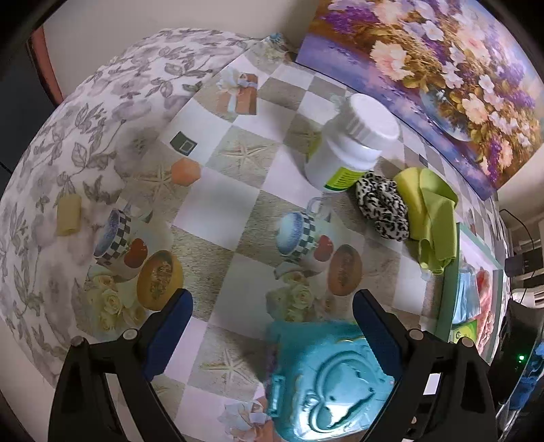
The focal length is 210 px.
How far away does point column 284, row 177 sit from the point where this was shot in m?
0.213 metres
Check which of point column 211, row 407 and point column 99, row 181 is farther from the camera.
Point column 99, row 181
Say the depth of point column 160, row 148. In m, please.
0.172 metres
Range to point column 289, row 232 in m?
0.198 metres
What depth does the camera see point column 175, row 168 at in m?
0.182 metres
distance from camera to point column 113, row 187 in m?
0.170 metres
